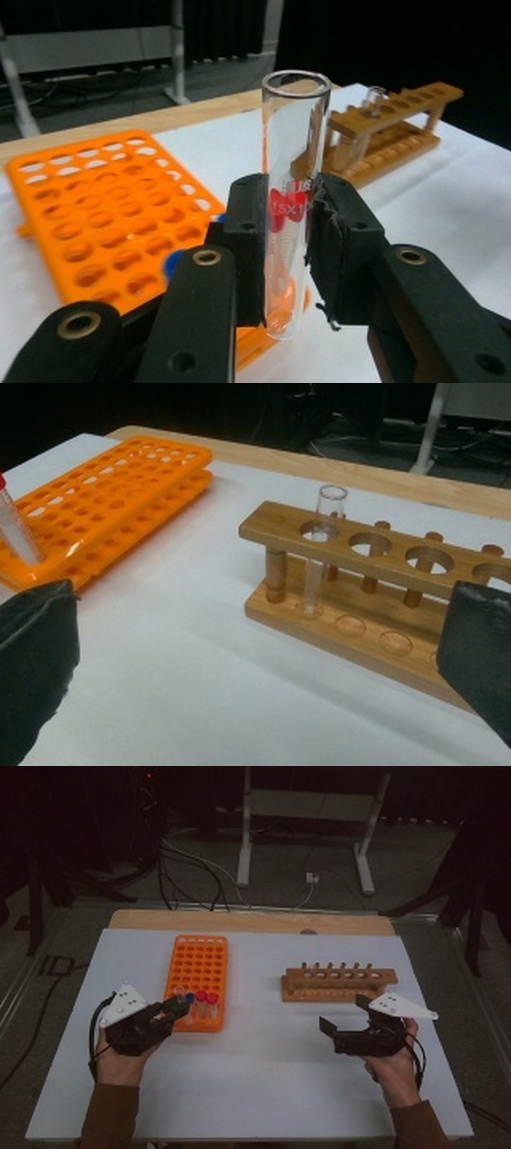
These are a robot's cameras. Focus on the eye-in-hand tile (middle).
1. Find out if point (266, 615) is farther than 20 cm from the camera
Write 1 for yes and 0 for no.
1
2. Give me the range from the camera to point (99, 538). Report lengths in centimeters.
30.1 cm
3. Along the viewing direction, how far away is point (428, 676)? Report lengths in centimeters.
22.8 cm
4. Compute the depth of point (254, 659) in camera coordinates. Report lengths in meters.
0.257 m
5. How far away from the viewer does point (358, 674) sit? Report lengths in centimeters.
24.6 cm
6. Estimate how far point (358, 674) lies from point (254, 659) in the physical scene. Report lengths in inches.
2.7 in
